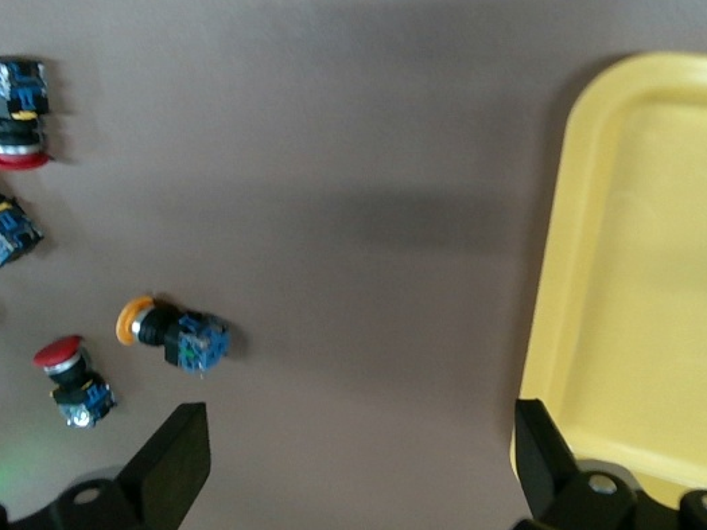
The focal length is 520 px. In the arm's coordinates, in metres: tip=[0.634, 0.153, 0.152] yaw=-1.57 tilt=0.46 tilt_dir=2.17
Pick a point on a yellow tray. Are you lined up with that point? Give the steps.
Yellow tray: pixel (676, 362)
Going straight down, the gripper lands at: (474, 234)
Offset right in the picture ≈ 0.114 m
Offset up in the picture ≈ -0.059 m
Picture right, in the arm's axes = (cos(yaw), sin(yaw)) = (cos(-1.57), sin(-1.57)) = (0.001, -1.000)
Picture up, in the arm's axes = (-sin(yaw), cos(yaw)) = (1.000, 0.001)
Move = offset right × picture right + offset up × picture up = 0.114 × (0.001, -1.000) + (-0.059) × (1.000, 0.001) = (-0.059, -0.114) m
Goal = tip + move = (0.634, 0.153) + (-0.059, -0.114) = (0.575, 0.039) m
Length of the move = √((-0.059)² + (-0.114)²) = 0.128 m
Lined up (within 0.02 m)? 0.128 ≥ 0.02, so no
